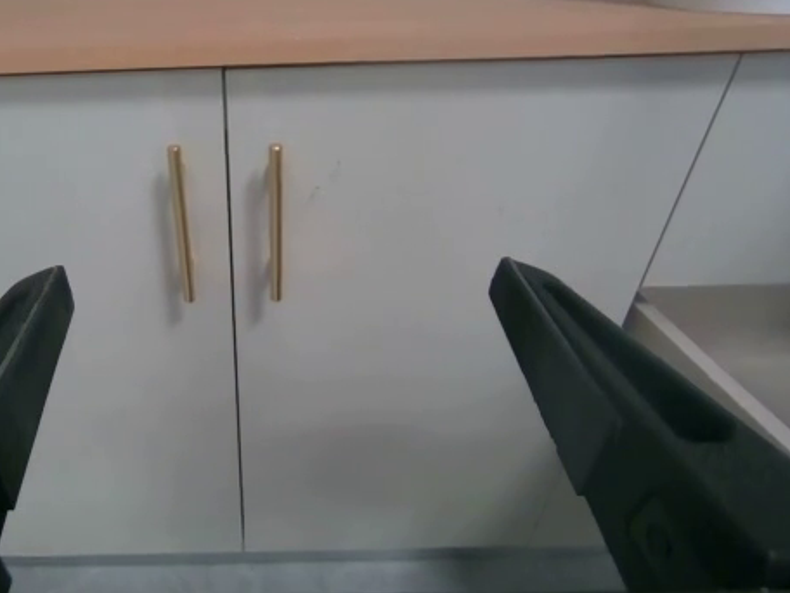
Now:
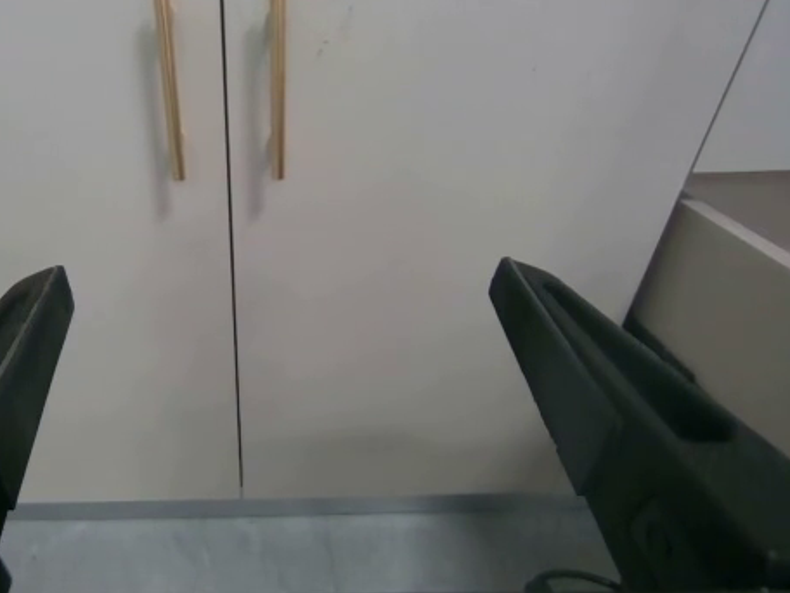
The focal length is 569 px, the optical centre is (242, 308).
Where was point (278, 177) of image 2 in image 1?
[276, 299]
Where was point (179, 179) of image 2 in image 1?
[189, 299]
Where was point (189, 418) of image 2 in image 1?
[196, 485]
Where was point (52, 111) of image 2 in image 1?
[77, 242]
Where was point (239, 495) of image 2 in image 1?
[241, 547]
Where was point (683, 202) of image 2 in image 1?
[636, 304]
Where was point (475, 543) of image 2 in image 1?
[460, 587]
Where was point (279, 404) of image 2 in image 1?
[278, 474]
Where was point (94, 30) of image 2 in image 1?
[115, 180]
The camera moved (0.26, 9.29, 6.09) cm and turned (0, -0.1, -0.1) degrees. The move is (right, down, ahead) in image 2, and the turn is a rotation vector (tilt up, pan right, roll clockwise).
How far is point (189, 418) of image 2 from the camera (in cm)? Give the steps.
Match in image 1: (196, 485)
Lens distortion: small
Corrected for the turn = (196, 485) rotated by (0, 0.1, 0.1) degrees = (197, 485)
Parallax in y = 485 - 418 = 67 px
Pixels from centre = 485 - 308 = 177 px
Depth = (focal length * move down - pixels from centre * move ahead) / parallax = (569 * 9.29 - 177 * 6.09) / 67 = (5286.01 - 1077.93) / 67 = 4208.08 / 67 = 62.8 cm
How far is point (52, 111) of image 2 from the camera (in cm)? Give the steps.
Match in image 1: (77, 242)
Lens distortion: small
Corrected for the turn = (77, 242) rotated by (0, 0.1, 0.1) degrees = (78, 242)
Parallax in y = 242 - 111 = 131 px
Pixels from centre = 242 - 308 = -66 px
Depth = (focal length * move down - pixels from centre * move ahead) / parallax = (569 * 9.29 - (-66) * 6.09) / 131 = (5286.01 - (-401.94)) / 131 = 5687.95 / 131 = 43.4 cm
